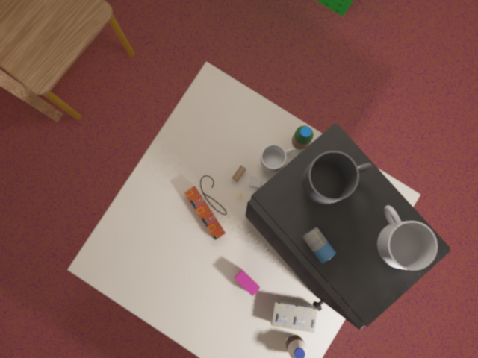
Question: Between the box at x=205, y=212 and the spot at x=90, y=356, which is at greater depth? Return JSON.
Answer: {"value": "spot at x=90, y=356"}

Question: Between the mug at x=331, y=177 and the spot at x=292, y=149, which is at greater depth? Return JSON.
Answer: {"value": "spot at x=292, y=149"}

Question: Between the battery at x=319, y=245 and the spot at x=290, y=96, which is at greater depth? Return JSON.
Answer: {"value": "spot at x=290, y=96"}

